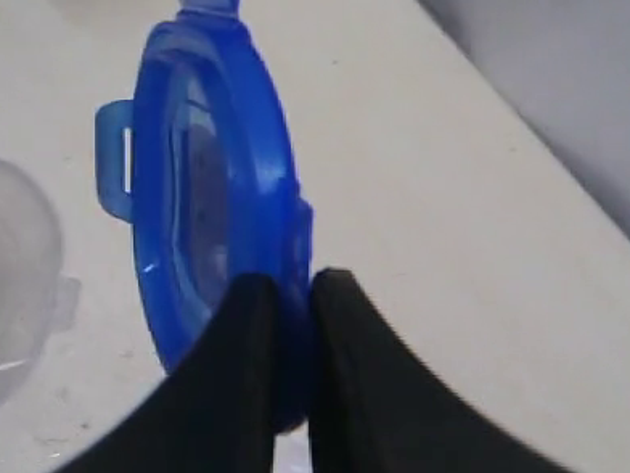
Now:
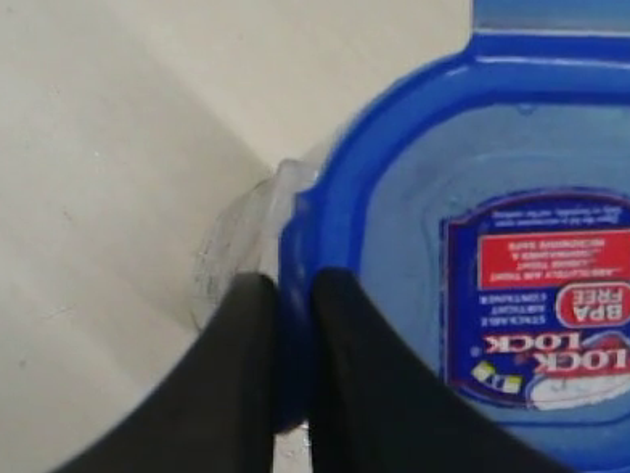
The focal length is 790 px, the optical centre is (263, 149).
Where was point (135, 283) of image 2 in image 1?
out of view
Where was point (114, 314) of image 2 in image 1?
out of view
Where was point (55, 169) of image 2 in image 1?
out of view
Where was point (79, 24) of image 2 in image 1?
out of view
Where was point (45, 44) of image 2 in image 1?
out of view
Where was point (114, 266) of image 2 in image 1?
out of view
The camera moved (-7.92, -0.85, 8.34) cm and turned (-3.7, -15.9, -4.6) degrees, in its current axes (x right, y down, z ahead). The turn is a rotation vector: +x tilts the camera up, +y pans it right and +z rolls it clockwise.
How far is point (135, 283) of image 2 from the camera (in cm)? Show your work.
Same point in image 1: out of view, so can't triangulate
Estimated depth ≈ 30.0 cm
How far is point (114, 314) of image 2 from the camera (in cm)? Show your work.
Same point in image 1: out of view, so can't triangulate
Estimated depth ≈ 29.6 cm
